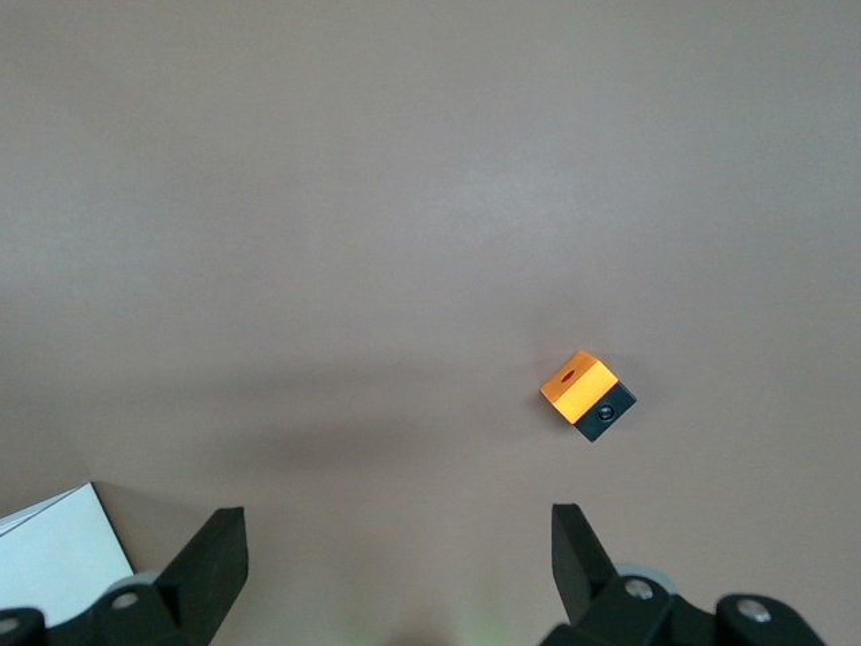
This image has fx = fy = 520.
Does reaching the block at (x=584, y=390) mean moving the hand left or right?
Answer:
Confirmed: right.
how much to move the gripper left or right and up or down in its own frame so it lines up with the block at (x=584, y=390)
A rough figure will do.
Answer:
The gripper should go 18 cm to the right and 6 cm down.
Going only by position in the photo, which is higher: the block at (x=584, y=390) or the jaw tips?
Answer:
In the photo, the block at (x=584, y=390) appears higher than the jaw tips.
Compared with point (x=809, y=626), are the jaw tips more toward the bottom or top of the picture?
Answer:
The jaw tips are nearer the top of the picture than point (x=809, y=626).
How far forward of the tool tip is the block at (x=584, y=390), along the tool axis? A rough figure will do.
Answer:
It's 41 cm.
